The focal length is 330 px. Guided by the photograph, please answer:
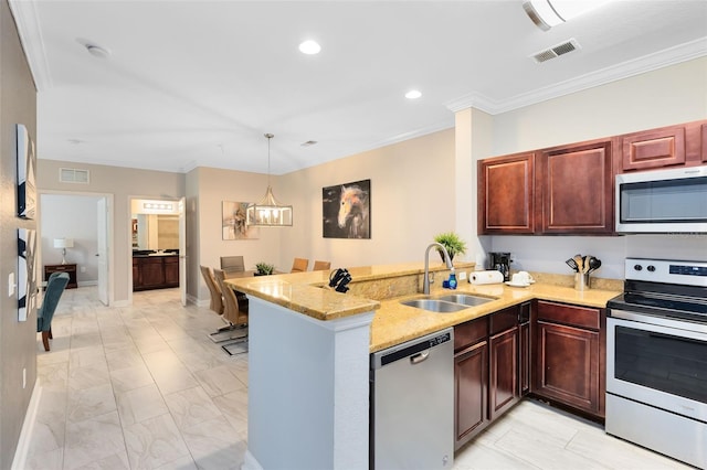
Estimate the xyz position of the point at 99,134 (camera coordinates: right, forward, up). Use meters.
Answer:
(-3.48, 4.60, 1.39)

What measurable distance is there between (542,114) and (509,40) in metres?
1.19

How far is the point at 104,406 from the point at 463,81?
13.9 ft

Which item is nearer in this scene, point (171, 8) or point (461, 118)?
point (171, 8)

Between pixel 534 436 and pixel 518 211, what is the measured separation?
1.86m

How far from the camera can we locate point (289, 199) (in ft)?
23.4

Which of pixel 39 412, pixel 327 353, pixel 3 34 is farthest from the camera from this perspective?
pixel 39 412

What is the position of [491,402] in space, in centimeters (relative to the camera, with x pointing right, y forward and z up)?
(94, 229, -114)

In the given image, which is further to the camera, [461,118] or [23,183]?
[461,118]

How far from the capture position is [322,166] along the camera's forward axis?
619cm

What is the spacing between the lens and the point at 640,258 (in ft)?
8.48

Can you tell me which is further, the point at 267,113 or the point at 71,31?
the point at 267,113

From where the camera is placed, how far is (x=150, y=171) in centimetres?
688

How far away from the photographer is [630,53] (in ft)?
8.46

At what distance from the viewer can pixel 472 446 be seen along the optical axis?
2.27m

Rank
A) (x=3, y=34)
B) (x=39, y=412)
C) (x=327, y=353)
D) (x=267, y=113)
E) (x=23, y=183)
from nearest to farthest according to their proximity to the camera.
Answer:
(x=327, y=353) < (x=3, y=34) < (x=23, y=183) < (x=39, y=412) < (x=267, y=113)

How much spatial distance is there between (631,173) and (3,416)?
13.9 ft

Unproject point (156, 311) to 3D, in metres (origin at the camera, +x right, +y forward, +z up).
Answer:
(-3.64, 6.18, -1.42)

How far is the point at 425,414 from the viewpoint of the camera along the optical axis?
1730mm

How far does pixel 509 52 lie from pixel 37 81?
13.1ft

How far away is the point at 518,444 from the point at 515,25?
283 centimetres

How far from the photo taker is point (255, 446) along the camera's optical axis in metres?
1.99

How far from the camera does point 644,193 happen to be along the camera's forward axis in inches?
95.0
